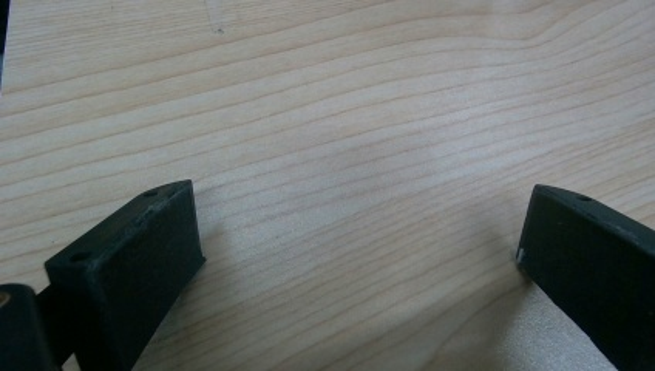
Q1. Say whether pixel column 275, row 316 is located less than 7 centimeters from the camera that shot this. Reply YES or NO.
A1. NO

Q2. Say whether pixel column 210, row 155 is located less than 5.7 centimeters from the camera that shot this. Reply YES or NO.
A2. NO

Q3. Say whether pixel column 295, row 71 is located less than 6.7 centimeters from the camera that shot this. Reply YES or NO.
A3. NO

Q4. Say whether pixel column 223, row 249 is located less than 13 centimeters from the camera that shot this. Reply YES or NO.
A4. YES

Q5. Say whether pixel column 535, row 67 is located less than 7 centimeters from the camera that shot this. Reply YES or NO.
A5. NO

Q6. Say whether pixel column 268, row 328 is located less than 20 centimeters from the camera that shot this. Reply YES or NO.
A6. YES

